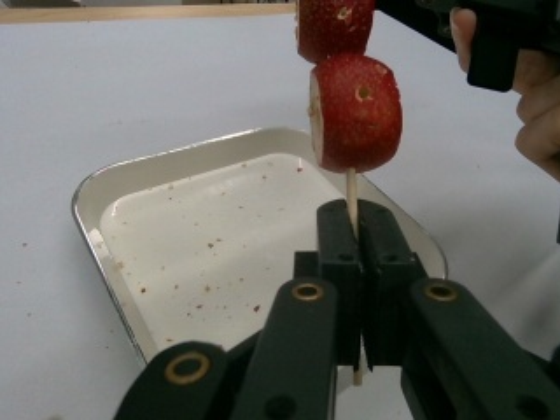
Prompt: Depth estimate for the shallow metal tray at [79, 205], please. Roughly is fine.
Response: 19 centimeters

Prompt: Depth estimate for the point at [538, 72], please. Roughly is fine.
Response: 14 centimeters

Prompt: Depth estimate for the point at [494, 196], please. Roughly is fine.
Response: 27 centimeters

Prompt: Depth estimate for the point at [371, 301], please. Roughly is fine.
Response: 8 centimeters

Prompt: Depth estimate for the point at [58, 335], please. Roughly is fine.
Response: 16 centimeters

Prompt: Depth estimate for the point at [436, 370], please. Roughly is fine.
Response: 6 centimeters

